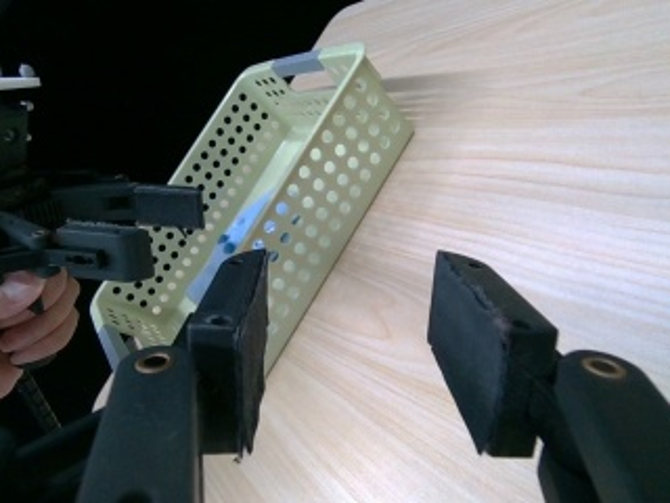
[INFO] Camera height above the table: 22.2 centimeters
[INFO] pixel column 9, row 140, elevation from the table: 22.0 centimeters
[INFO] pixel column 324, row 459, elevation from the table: 0.0 centimeters
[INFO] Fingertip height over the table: 15.0 centimeters
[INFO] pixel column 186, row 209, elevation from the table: 13.2 centimeters
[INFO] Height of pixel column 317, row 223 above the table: 3.7 centimeters
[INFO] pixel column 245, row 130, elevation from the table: 5.0 centimeters
